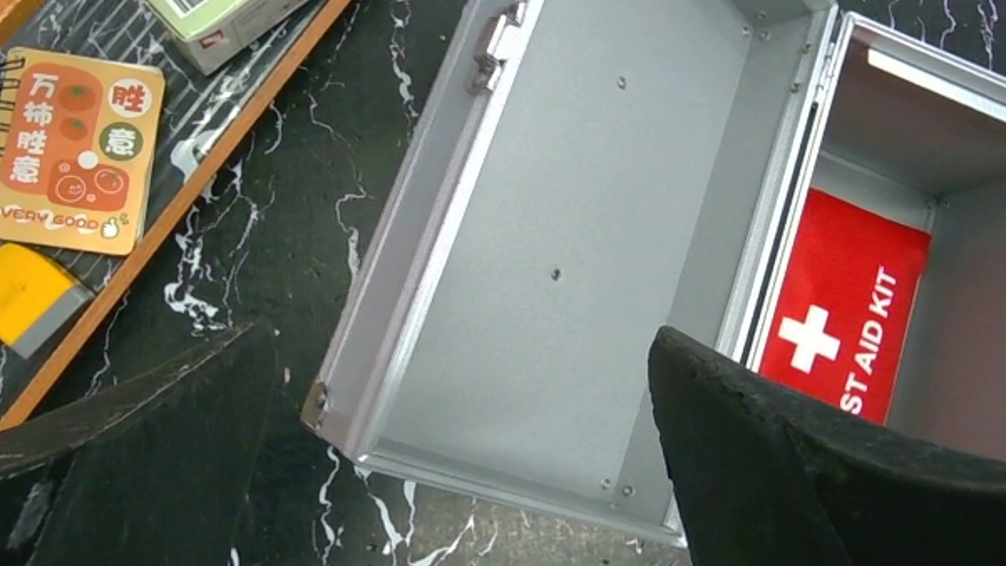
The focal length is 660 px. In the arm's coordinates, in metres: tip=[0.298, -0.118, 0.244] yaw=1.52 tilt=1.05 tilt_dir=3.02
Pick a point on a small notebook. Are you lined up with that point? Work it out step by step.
Small notebook: pixel (69, 151)
Spot straight below the gripper: (431, 349)
Error right in the image ≈ -0.188 m
Error up in the image ≈ 0.107 m
Image right, in the arm's axes = (cos(yaw), sin(yaw)) = (cos(1.52), sin(1.52)) = (0.051, 0.999)
Image up, in the arm's axes = (-sin(yaw), cos(yaw)) = (-0.999, 0.051)
Move = error right · image right + error up · image up = -0.188 · (0.051, 0.999) + 0.107 · (-0.999, 0.051) = (-0.116, -0.182) m
Target = tip + move = (0.298, -0.118) + (-0.116, -0.182) = (0.182, -0.300) m
Length of the move = √((-0.116)² + (-0.182)²) = 0.216 m
Lined up (within 0.02 m)? 0.216 ≥ 0.02, so no
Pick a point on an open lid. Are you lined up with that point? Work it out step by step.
Open lid: pixel (613, 168)
Spot straight below the gripper: (431, 349)
Error right in the image ≈ 0.075 m
Error up in the image ≈ 0.076 m
Image right, in the arm's axes = (cos(yaw), sin(yaw)) = (cos(1.52), sin(1.52)) = (0.051, 0.999)
Image up, in the arm's axes = (-sin(yaw), cos(yaw)) = (-0.999, 0.051)
Move = error right · image right + error up · image up = 0.075 · (0.051, 0.999) + 0.076 · (-0.999, 0.051) = (-0.072, 0.079) m
Target = tip + move = (0.298, -0.118) + (-0.072, 0.079) = (0.226, -0.039) m
Length of the move = √((-0.072)² + 0.079²) = 0.107 m
Lined up (within 0.02 m)? 0.107 ≥ 0.02, so no
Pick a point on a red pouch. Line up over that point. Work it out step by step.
Red pouch: pixel (829, 327)
Spot straight below the gripper: (431, 349)
Error right in the image ≈ 0.228 m
Error up in the image ≈ 0.019 m
Image right, in the arm's axes = (cos(yaw), sin(yaw)) = (cos(1.52), sin(1.52)) = (0.051, 0.999)
Image up, in the arm's axes = (-sin(yaw), cos(yaw)) = (-0.999, 0.051)
Move = error right · image right + error up · image up = 0.228 · (0.051, 0.999) + 0.019 · (-0.999, 0.051) = (-0.007, 0.229) m
Target = tip + move = (0.298, -0.118) + (-0.007, 0.229) = (0.291, 0.111) m
Length of the move = √((-0.007)² + 0.229²) = 0.229 m
Lined up already (within 0.02 m)? 0.229 ≥ 0.02, so no
